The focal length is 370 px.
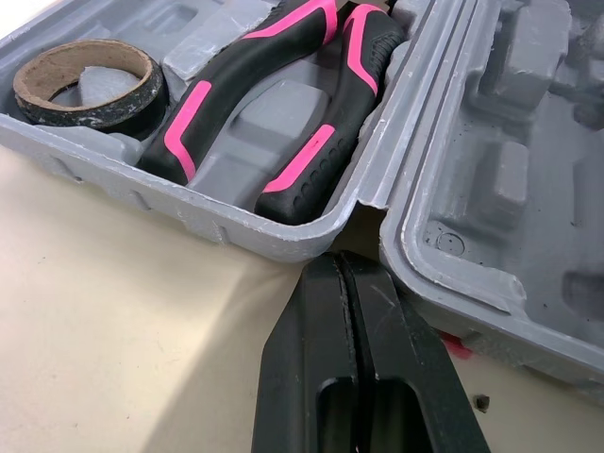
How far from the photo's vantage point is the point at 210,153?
11.5 cm

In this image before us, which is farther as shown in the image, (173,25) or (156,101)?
(173,25)

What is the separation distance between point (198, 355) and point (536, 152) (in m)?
0.122

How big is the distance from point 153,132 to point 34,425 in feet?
0.271

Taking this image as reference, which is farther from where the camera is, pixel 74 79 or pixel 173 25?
pixel 173 25

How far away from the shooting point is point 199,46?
0.117 metres

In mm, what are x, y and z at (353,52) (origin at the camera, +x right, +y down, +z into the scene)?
(16, -59, 121)

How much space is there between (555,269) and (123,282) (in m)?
0.120

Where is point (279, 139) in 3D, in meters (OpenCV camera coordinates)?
(-0.007, -0.028, 0.114)

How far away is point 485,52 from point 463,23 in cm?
1.5

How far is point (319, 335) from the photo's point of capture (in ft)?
0.202

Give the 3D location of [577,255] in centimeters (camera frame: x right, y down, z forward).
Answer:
(7.6, 0.7, 10.2)

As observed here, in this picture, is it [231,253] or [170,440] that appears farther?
[231,253]

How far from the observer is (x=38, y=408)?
0.289ft

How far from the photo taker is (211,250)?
0.357 feet

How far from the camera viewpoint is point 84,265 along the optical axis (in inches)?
4.21

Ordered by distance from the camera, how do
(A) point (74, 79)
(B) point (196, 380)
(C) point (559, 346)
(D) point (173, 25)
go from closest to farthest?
(C) point (559, 346) < (B) point (196, 380) < (A) point (74, 79) < (D) point (173, 25)

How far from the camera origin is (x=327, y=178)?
0.100m

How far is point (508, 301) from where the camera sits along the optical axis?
75mm

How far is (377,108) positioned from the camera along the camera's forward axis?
0.110m

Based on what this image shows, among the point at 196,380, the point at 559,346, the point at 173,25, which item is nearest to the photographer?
the point at 559,346

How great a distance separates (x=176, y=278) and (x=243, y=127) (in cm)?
5.2

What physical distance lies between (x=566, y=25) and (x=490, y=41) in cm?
3.8
